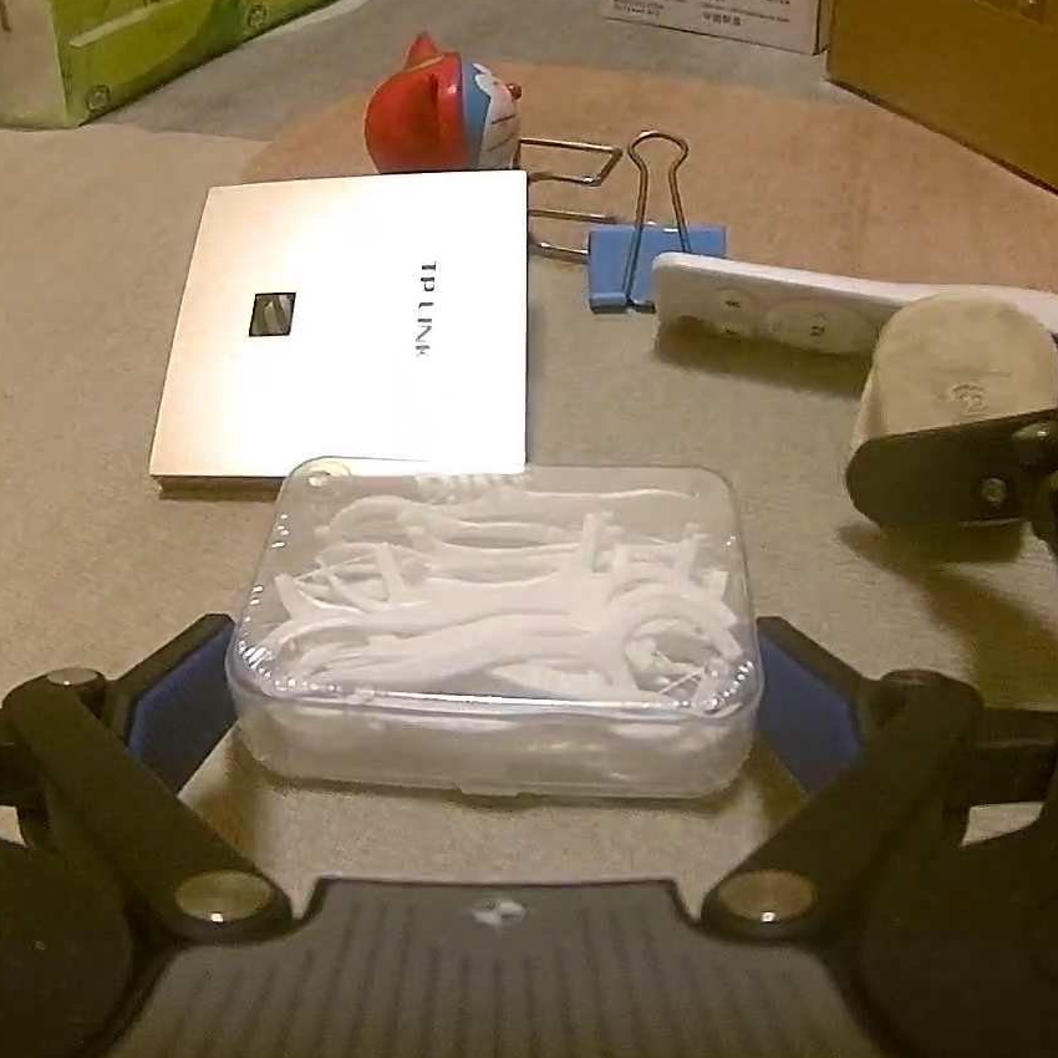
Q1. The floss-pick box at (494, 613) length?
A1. End to end, the floss-pick box at (494, 613) spans about 3.1 in.

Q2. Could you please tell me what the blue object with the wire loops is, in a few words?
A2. A binder clip

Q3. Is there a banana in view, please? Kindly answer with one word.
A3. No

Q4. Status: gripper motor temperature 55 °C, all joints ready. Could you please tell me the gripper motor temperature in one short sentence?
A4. The gripper motor temperature is 55 °C.

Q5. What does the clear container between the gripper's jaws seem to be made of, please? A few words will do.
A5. Clear plastic

